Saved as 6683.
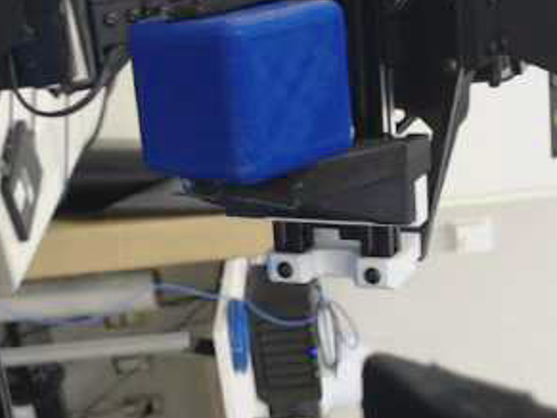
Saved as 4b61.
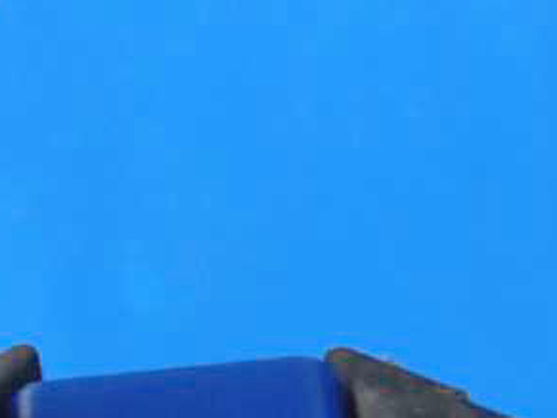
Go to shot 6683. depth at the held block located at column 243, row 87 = 29 cm
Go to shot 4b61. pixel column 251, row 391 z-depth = 14 cm
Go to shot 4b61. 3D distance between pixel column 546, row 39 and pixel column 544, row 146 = 4 cm
